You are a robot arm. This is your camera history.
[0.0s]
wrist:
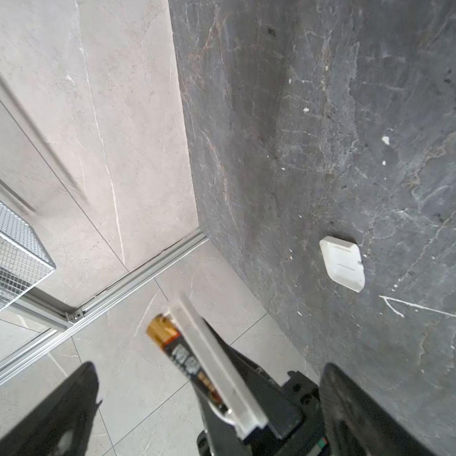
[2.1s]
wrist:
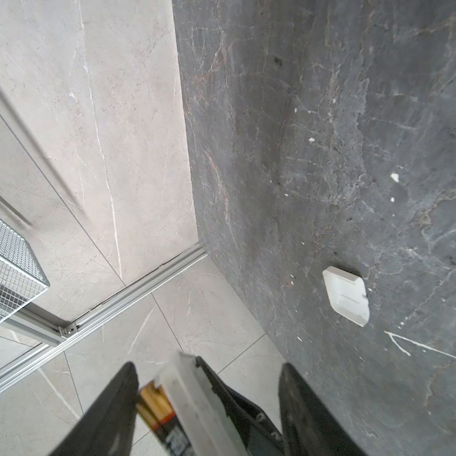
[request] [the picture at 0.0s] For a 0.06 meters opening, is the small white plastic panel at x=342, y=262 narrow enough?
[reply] yep
